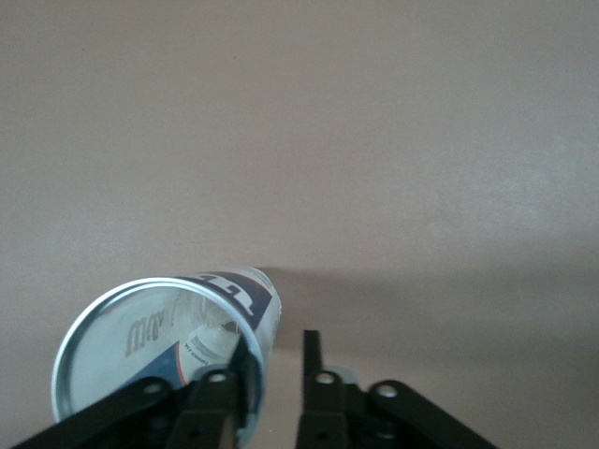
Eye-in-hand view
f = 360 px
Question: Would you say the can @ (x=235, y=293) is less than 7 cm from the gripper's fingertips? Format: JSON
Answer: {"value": true}

